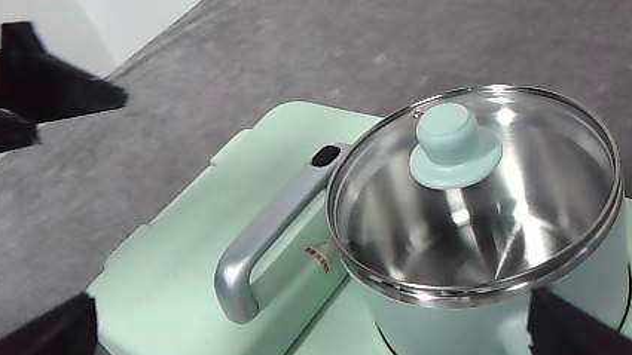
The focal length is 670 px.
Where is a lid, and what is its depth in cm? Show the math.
Pixel: (481, 192)
Edge pixels: (336, 241), (614, 148)
Span in the image = sqrt((614 - 336)^2 + (241 - 148)^2) = 293 px
Physical span ≈ 15.1 cm
Distance = focal length * physical span / span in the image = 670 * 15.1 / 293 = 34.5 cm
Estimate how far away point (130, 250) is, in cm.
51.3
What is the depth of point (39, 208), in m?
0.776
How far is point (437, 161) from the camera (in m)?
0.344
